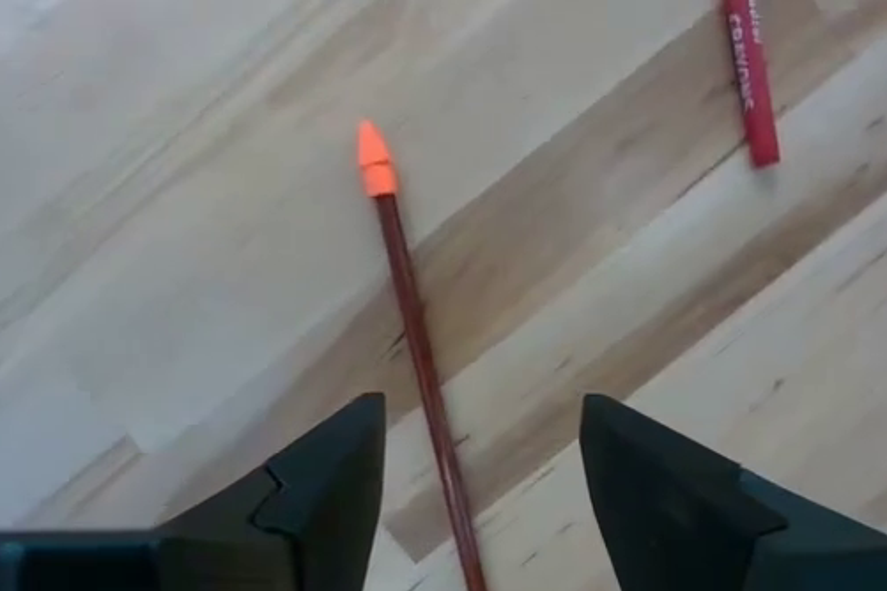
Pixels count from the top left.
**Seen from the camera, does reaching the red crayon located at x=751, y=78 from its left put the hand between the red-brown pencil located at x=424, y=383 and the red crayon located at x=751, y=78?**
yes

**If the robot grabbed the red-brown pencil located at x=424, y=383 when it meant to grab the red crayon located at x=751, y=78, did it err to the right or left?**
left

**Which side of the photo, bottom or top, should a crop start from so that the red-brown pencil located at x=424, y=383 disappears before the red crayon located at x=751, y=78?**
bottom

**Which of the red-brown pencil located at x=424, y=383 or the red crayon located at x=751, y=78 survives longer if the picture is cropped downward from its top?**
the red-brown pencil

